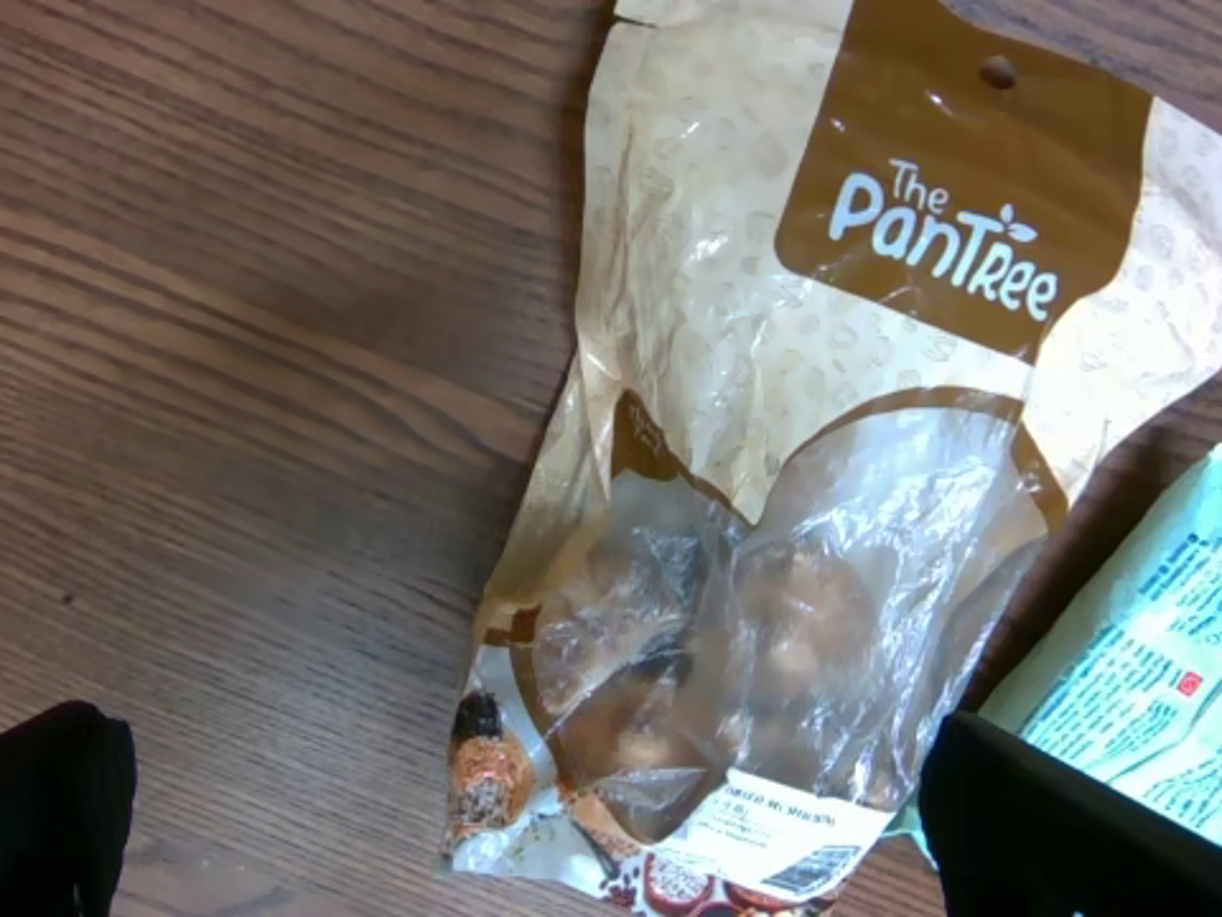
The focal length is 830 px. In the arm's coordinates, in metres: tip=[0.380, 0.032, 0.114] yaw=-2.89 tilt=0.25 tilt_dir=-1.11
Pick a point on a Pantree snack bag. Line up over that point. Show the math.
Pantree snack bag: pixel (930, 240)
Going straight down, the gripper lands at: (532, 497)
Offset right in the picture ≈ 0.076 m
Offset up in the picture ≈ 0.061 m
Picture right, in the arm's axes = (cos(yaw), sin(yaw)) = (cos(-2.89), sin(-2.89)) = (-0.969, -0.249)
Picture up, in the arm's axes = (-sin(yaw), cos(yaw)) = (0.249, -0.969)
Move = offset right × picture right + offset up × picture up = 0.076 × (-0.969, -0.249) + 0.061 × (0.249, -0.969) = (-0.058, -0.078) m
Goal = tip + move = (0.380, 0.032) + (-0.058, -0.078) = (0.322, -0.046) m
Length of the move = √((-0.058)² + (-0.078)²) = 0.097 m
Lined up before moving (within 0.02 m)? 0.097 ≥ 0.02, so no
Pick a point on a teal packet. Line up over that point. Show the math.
Teal packet: pixel (1162, 691)
Going straight down, the gripper lands at: (532, 497)
Offset right in the picture ≈ 0.144 m
Offset up in the picture ≈ -0.037 m
Picture right, in the arm's axes = (cos(yaw), sin(yaw)) = (cos(-2.89), sin(-2.89)) = (-0.969, -0.249)
Picture up, in the arm's axes = (-sin(yaw), cos(yaw)) = (0.249, -0.969)
Move = offset right × picture right + offset up × picture up = 0.144 × (-0.969, -0.249) + (-0.037) × (0.249, -0.969) = (-0.149, 0.000) m
Goal = tip + move = (0.380, 0.032) + (-0.149, 0.000) = (0.231, 0.032) m
Length of the move = √((-0.149)² + 0.000²) = 0.149 m
Lined up before moving (within 0.02 m)? 0.149 ≥ 0.02, so no
